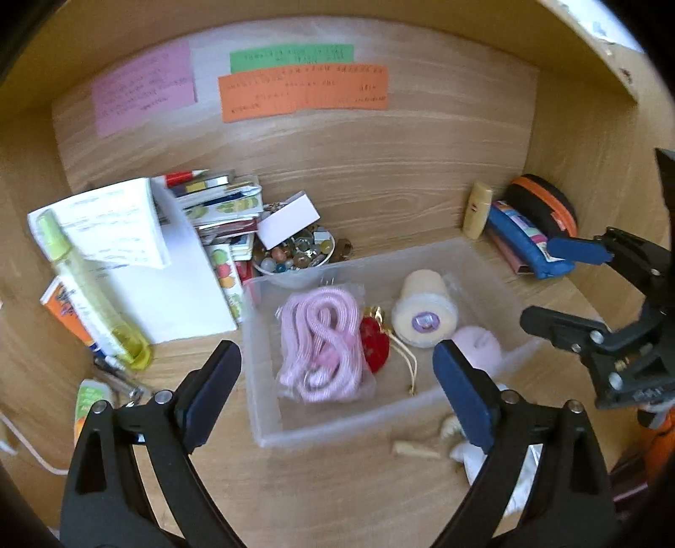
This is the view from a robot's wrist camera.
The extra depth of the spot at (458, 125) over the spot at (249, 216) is 9.3 cm.
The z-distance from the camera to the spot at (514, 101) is 30.0 cm.
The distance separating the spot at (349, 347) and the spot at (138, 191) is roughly 19.8 cm.
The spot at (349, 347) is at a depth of 21.0 cm.
